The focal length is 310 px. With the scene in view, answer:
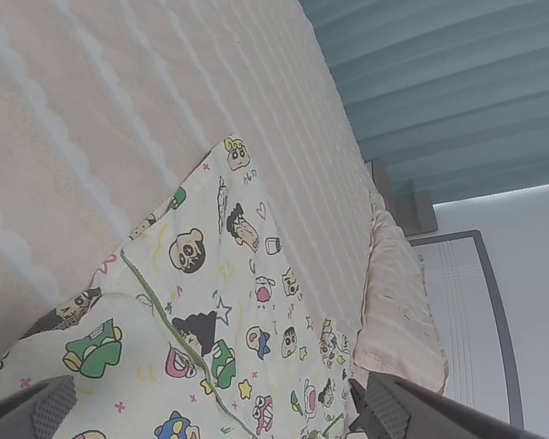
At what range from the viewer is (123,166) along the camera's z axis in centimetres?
22.9

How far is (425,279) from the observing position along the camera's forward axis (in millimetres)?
1287

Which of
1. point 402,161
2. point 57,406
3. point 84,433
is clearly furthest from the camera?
point 402,161

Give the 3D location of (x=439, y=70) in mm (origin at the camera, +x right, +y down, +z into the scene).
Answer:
(787, -684, 1294)

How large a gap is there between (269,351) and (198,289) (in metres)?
0.157

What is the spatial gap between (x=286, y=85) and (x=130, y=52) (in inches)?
17.19

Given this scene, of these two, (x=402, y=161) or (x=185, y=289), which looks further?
(x=402, y=161)

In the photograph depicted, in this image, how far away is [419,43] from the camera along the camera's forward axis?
4.092 ft

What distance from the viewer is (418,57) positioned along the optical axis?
1.286 metres

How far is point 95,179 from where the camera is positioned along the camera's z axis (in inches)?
8.00

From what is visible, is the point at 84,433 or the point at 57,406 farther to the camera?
the point at 84,433

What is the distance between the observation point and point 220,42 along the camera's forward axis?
1.370 ft

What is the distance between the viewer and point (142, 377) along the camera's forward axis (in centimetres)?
19.9

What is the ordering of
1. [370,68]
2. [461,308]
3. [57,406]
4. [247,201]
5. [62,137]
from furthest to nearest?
1. [370,68]
2. [461,308]
3. [247,201]
4. [62,137]
5. [57,406]

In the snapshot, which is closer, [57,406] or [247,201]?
[57,406]

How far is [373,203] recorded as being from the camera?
1206 millimetres

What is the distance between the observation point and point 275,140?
511 mm

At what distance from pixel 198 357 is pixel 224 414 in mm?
78

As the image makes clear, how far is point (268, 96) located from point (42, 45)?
0.403m

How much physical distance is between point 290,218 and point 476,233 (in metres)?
1.303

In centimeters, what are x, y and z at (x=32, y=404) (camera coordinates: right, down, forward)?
(-6.3, 5.0, 5.7)

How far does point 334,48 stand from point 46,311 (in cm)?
153.4

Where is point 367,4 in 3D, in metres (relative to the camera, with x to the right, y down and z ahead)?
(0.441, -0.942, 1.196)
